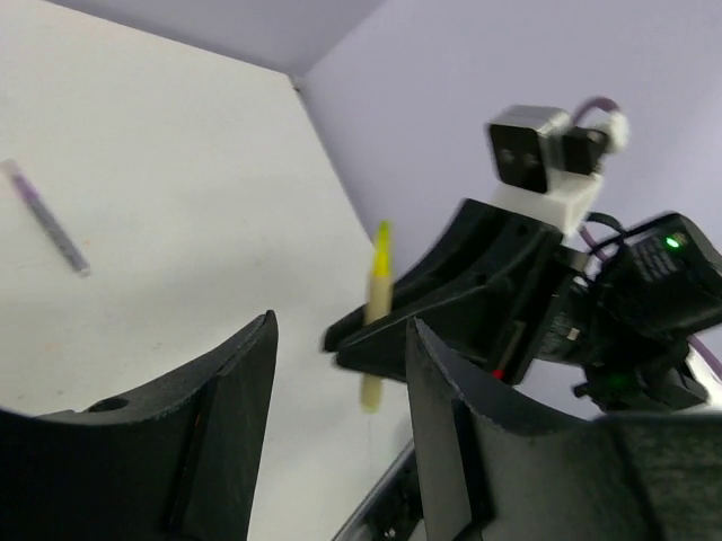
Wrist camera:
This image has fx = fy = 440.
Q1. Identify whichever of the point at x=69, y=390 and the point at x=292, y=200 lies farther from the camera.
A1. point at x=292, y=200

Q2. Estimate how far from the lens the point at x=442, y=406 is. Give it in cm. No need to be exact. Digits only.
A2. 8

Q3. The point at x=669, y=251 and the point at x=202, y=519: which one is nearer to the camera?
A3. point at x=202, y=519

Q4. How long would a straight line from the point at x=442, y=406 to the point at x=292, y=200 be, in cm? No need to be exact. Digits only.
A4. 66

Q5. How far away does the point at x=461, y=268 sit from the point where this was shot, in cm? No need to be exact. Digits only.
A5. 25

